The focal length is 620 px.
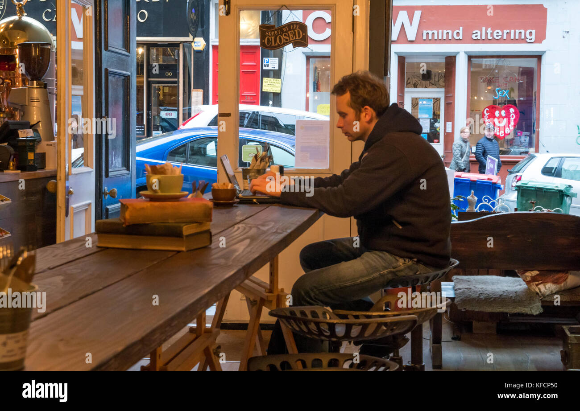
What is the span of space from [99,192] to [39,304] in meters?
3.76

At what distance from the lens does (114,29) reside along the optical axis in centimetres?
480

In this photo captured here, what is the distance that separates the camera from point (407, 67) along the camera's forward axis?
11367 millimetres

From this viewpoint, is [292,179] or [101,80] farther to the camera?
[101,80]

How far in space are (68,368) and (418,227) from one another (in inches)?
71.0

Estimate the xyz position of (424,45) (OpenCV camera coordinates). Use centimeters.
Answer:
(239, -284, 1095)

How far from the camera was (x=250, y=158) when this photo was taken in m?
4.25

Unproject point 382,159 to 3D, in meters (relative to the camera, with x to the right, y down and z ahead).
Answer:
(0.36, -0.18, 2.39)

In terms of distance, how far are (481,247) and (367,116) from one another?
1.37 meters

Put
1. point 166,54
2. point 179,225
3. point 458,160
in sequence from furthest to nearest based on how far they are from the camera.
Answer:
point 166,54, point 458,160, point 179,225

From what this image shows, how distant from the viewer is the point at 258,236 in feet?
6.11

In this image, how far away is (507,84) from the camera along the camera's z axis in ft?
36.4

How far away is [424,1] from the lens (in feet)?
35.6

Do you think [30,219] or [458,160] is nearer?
[30,219]

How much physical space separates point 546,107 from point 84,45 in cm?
882

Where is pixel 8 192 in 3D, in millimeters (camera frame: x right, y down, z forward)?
(-1699, -77, 3713)

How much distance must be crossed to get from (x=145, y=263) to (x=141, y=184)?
6.43 metres

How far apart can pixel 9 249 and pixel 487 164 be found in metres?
9.84

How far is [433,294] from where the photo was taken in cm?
358

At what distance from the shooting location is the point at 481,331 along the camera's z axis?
4324 millimetres

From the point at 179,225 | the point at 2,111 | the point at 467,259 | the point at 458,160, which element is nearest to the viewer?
the point at 179,225

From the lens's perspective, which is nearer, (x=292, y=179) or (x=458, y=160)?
(x=292, y=179)

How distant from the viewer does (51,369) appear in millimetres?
797
